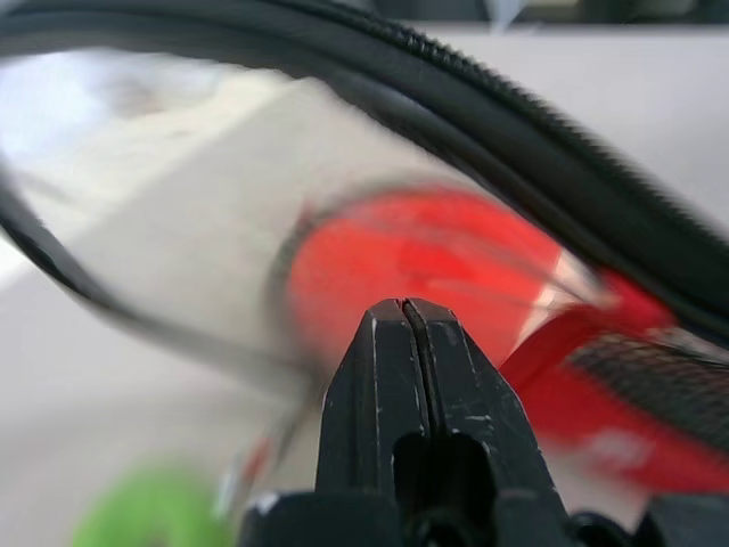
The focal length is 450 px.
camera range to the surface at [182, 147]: 46 cm
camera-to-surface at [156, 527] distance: 17 cm
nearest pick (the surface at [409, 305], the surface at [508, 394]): the surface at [508, 394]
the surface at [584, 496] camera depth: 13 cm
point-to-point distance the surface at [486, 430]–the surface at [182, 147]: 47 cm
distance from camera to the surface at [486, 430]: 6 cm
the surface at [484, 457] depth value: 6 cm
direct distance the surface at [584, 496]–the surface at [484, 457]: 10 cm
